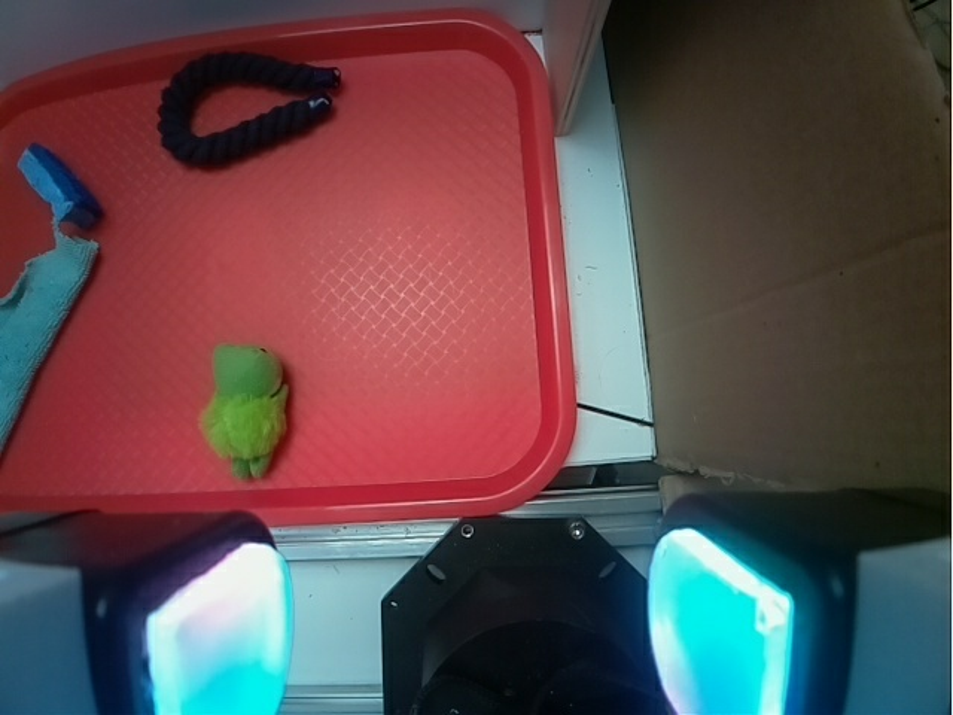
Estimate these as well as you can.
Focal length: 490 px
### How wide does the sponge measure, in inches? Answer in JSON.
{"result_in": 0.9}

### How far from the camera would you say the sponge is, in inches? Answer in JSON.
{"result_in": 10.8}

